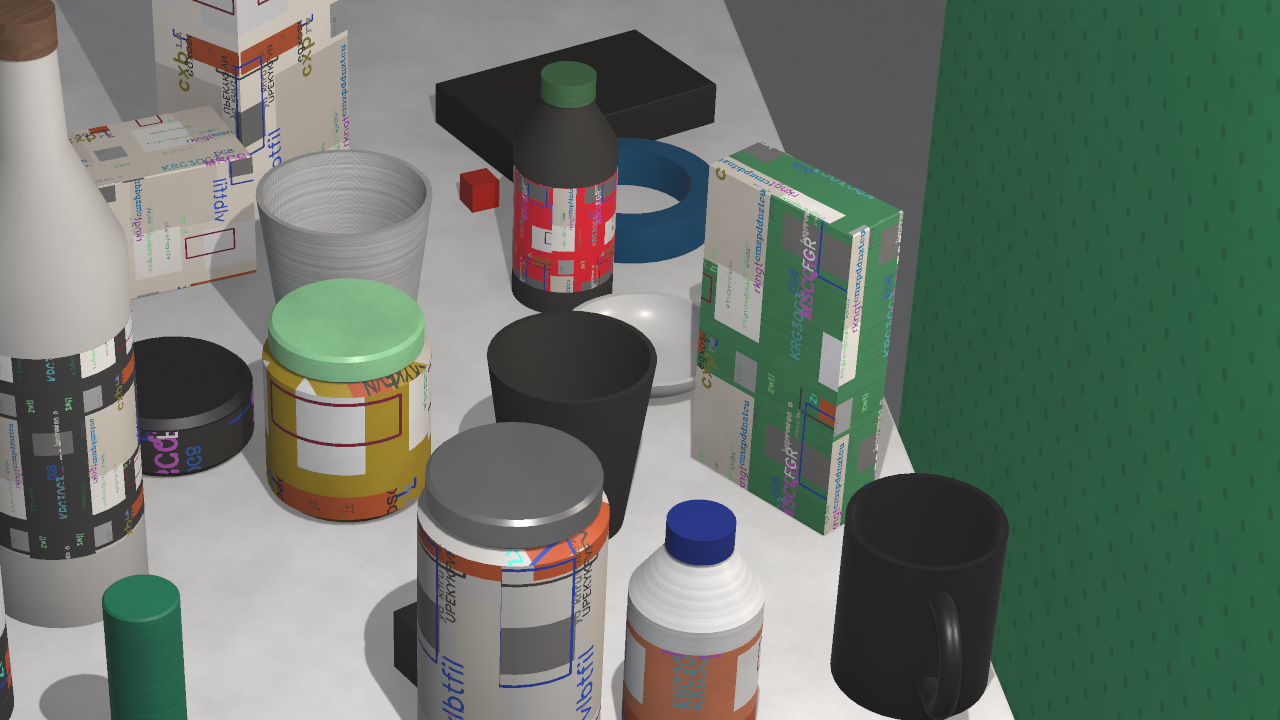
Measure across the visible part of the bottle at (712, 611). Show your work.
Actual size ≈ 5.8 cm
Edge pixels: (627, 607), (763, 614)
Size in the image = √((763 − 627)² + (614 − 607)²) = 136 px
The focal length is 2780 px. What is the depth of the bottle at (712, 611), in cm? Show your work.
Depth = focal length × actual size / size in the image = 2780 × 5.8 / 136 = 118.6 cm
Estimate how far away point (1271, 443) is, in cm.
180.1
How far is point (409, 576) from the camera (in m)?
1.343
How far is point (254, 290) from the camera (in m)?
1.556
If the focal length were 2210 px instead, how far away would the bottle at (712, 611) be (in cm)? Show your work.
Depth = focal length × actual size / size in the image = 2210 × 5.8 / 136 = 94.2 cm
